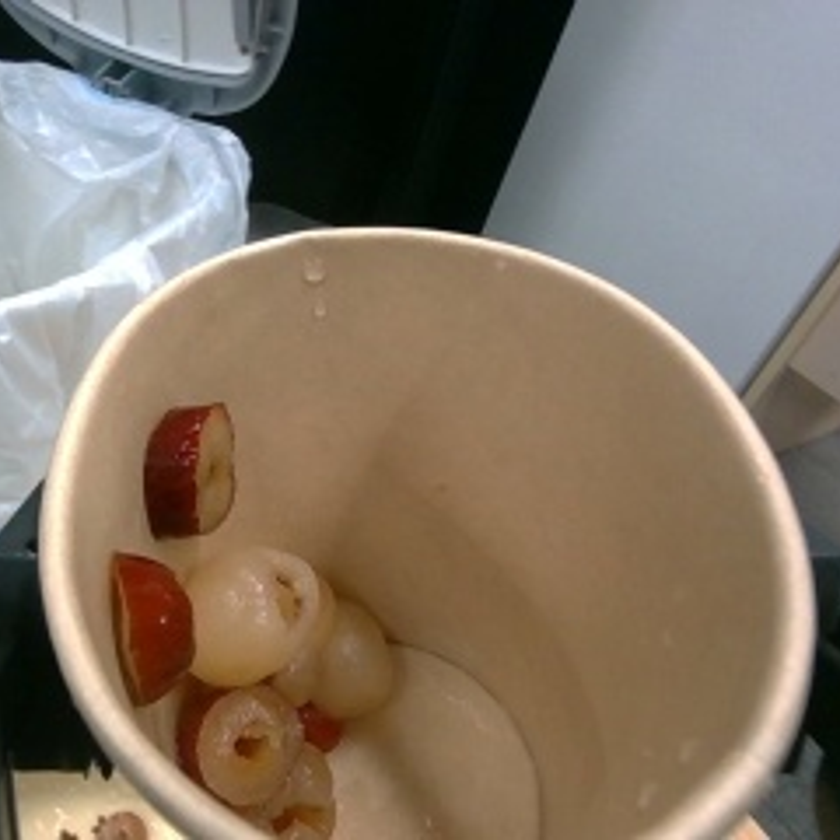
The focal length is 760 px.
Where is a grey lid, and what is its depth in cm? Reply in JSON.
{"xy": [176, 54], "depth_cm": 35.3}
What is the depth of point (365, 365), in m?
0.124
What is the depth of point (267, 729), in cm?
9.9
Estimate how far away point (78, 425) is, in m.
0.076
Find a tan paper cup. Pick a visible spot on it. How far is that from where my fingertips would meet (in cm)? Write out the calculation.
Where the fingertips would meet: pixel (372, 464), depth ≈ 11.2 cm
Tan paper cup: pixel (509, 463), depth ≈ 12.1 cm
Forward = object depth - fingertip depth = 12.1 - 11.2 = 0.9 cm
Right of the fingertips ≈ 2.2 cm
Down from the fingertips ≈ 0.0 cm
Straight-line distance = √(forward² + right² + down²) = √(0.9² + 2.2² + 0.0²) = 2.4 cm
